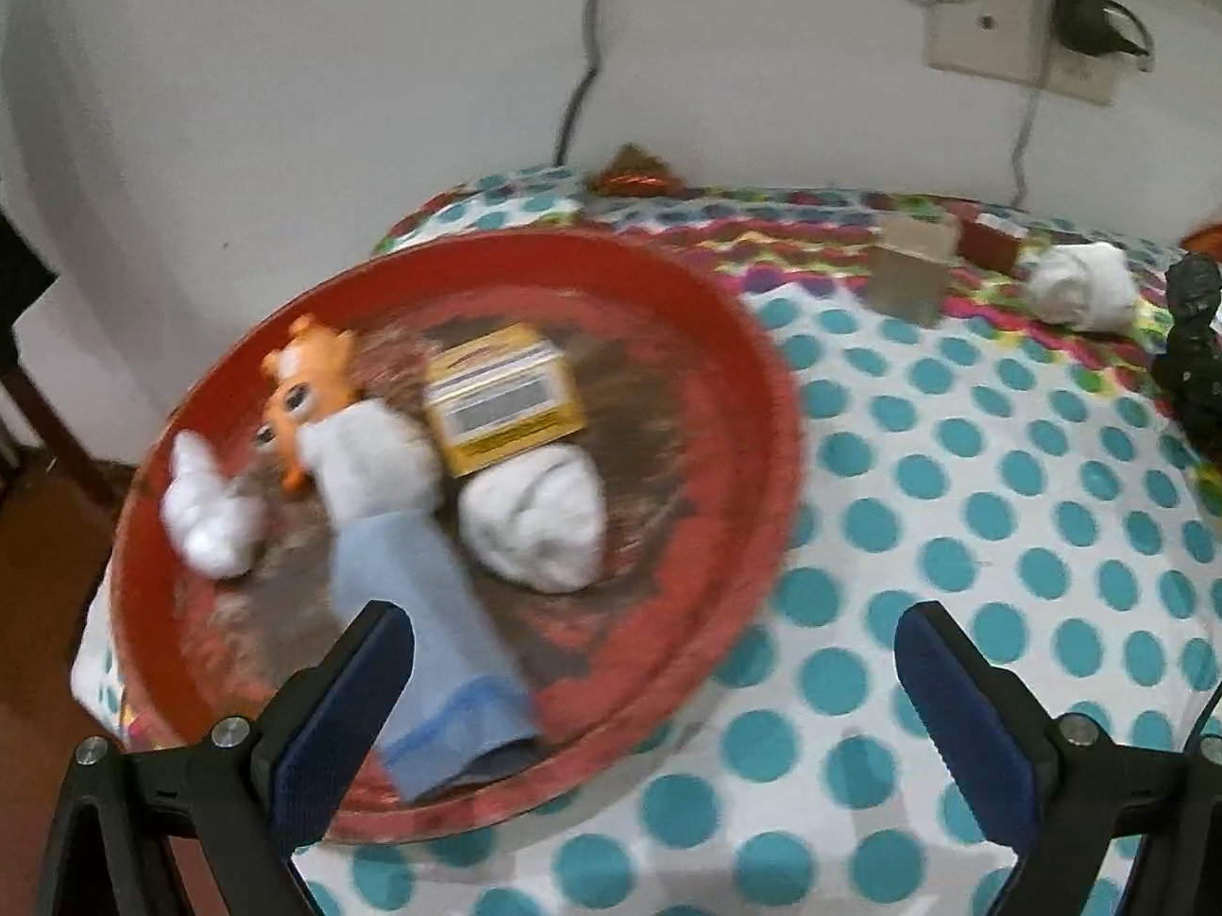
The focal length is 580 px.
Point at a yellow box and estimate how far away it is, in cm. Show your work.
Location: (501, 392)
Edge pixels: (429, 422), (569, 368)
Span in pixels = √((569 − 429)² + (422 − 368)²) = 150 px
True span ≈ 5.5 cm
Depth = focal length × true span / span in pixels = 580 × 5.5 / 150 = 21.3 cm
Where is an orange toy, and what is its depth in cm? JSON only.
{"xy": [313, 380], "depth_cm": 24.2}
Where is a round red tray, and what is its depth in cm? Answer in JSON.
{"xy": [690, 405], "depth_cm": 27.0}
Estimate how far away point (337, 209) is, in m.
0.502
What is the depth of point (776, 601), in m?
0.200
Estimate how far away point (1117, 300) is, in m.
0.264
